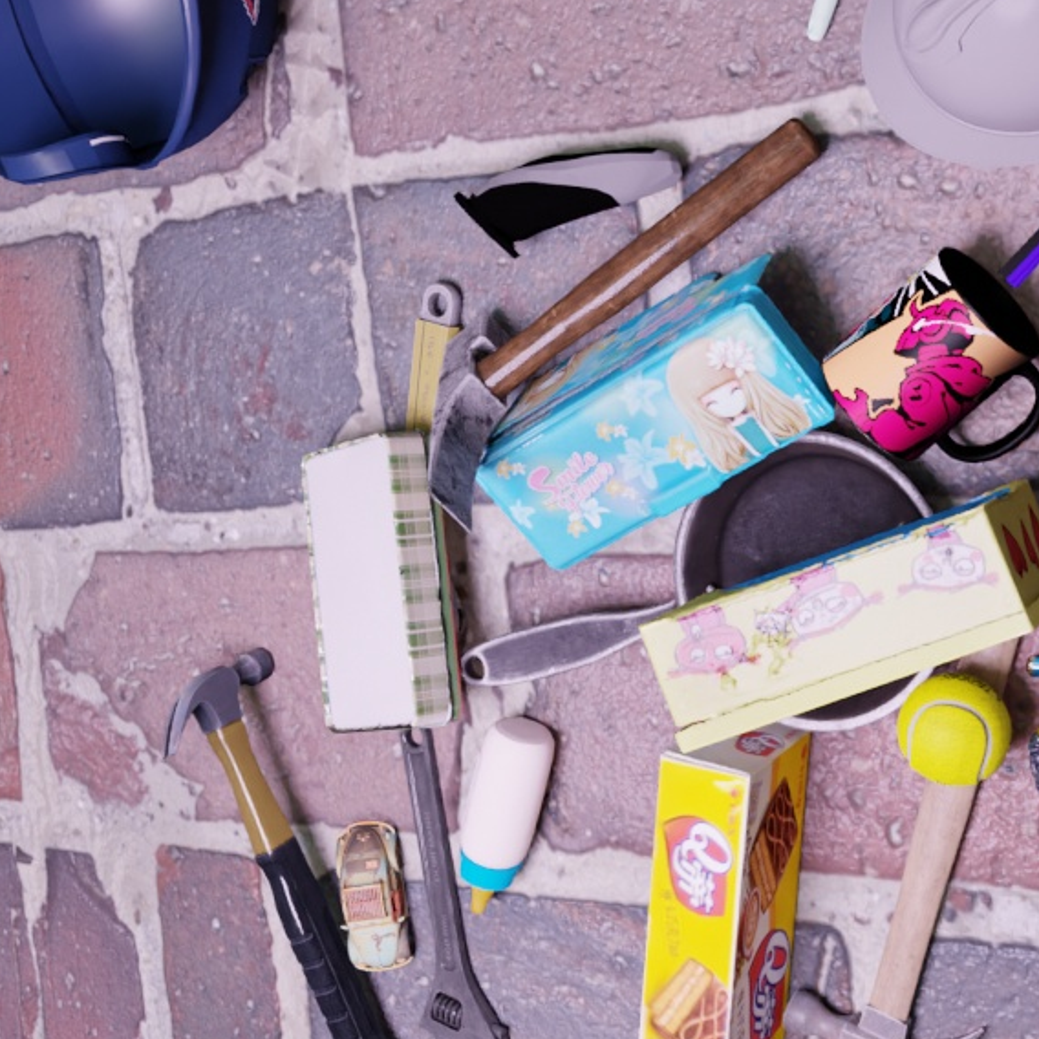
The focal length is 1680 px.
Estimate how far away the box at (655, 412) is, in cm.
107.2
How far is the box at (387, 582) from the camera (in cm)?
117.2
